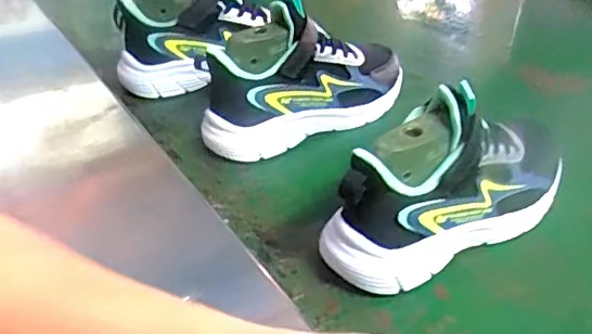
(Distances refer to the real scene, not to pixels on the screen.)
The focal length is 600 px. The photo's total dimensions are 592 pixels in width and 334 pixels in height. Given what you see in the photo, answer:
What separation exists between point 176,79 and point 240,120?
0.529 feet

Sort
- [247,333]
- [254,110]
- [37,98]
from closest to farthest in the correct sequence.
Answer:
[247,333] → [254,110] → [37,98]

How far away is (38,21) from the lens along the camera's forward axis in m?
1.224

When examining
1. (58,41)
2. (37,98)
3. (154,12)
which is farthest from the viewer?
(37,98)

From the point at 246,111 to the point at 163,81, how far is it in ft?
0.551

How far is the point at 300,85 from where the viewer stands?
591mm

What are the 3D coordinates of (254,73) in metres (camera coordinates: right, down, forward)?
(-0.039, -0.088, 0.564)

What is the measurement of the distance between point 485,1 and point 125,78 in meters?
0.864

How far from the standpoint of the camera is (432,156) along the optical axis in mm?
438

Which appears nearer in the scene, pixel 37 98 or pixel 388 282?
pixel 388 282

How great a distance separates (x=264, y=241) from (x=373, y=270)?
102mm

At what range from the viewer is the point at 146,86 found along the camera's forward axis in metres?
0.699

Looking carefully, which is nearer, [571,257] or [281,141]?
[571,257]

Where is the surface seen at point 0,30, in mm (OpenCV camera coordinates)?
(-606, -279, 1240)

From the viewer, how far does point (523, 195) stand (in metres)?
0.500

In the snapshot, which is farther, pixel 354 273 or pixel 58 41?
pixel 58 41

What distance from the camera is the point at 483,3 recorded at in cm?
127.5

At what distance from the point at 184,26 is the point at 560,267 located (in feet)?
1.494

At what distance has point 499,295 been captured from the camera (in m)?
0.460

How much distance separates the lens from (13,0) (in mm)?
1185

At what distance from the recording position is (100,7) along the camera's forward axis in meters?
1.166

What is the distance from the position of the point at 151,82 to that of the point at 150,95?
20mm

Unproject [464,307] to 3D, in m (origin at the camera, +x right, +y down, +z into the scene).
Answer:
(0.125, 0.104, 0.448)
